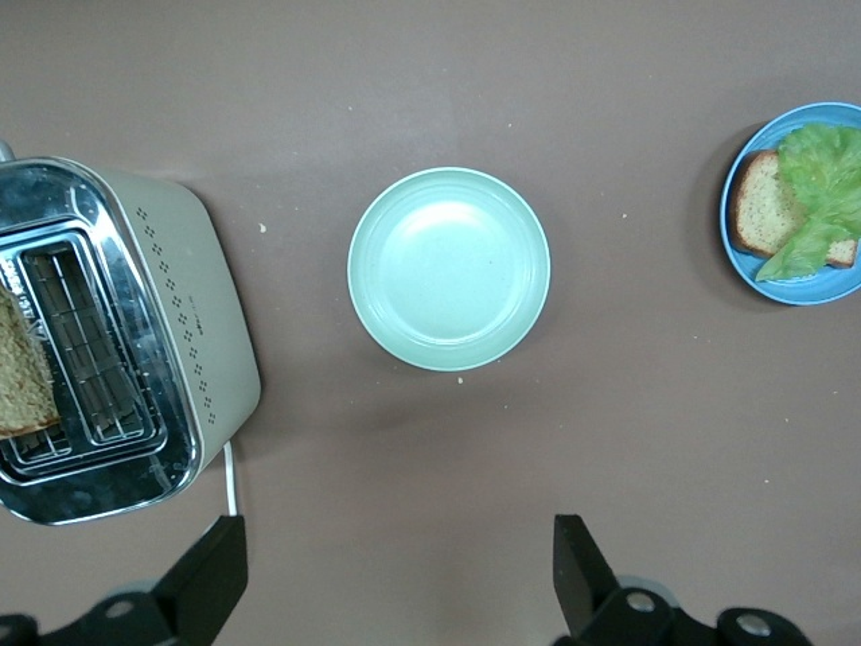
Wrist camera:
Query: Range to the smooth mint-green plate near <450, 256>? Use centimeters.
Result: about 52.6 centimetres
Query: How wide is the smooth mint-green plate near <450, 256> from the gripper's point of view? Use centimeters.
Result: about 19.9 centimetres
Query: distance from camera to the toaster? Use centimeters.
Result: about 34.1 centimetres
